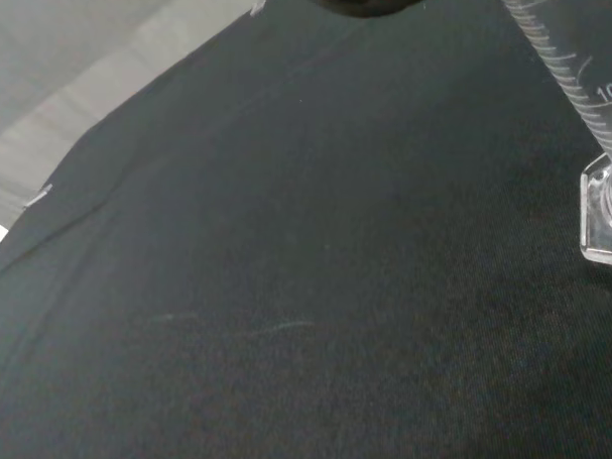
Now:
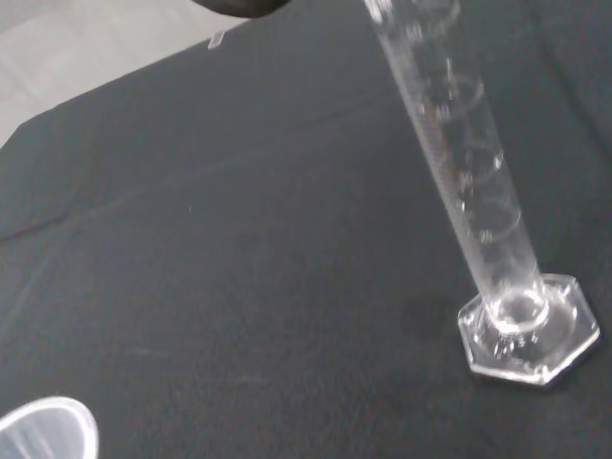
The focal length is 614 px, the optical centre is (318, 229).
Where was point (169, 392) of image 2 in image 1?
[192, 359]
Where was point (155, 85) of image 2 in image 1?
[200, 65]
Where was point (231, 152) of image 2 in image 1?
[272, 94]
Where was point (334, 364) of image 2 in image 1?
[404, 282]
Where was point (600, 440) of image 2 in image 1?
out of view
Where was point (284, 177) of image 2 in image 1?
[331, 96]
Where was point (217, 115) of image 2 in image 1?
[258, 67]
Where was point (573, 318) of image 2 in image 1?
out of view
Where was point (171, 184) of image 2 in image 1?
[209, 142]
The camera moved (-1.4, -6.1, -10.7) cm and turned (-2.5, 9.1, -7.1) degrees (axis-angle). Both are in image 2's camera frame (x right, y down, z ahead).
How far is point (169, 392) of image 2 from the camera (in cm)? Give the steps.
Same point in image 1: (192, 359)
Lens distortion: small
Without the rotation = (192, 359) rotated by (2.5, -9.1, 7.1) degrees = (73, 314)
Disparity in x = 73 - 169 = -96 px
Pixels from centre = 73 - 318 = -245 px
Depth = (focal length × move right - pixels from centre × move ahead) / disparity = (614 × (-1.4) - (-245) × (-10.7)) / (-96) = (-859.6 - 2621.5) / (-96) = -3481.1 / (-96) = 36.3 cm
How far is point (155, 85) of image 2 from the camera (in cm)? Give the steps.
Same point in image 1: (200, 65)
Lens distortion: small
Without the rotation = (200, 65) rotated by (2.5, -9.1, 7.1) degrees = (117, 8)
Disparity in y = 8 - 85 = -77 px
Pixels from centre = 8 - 229 = -221 px
Depth = (focal length × move down - pixels from centre × move ahead) / disparity = (614 × (-6.1) - (-221) × (-10.7)) / (-77) = (-3745.4 - 2364.7) / (-77) = -6110.1 / (-77) = 79.4 cm
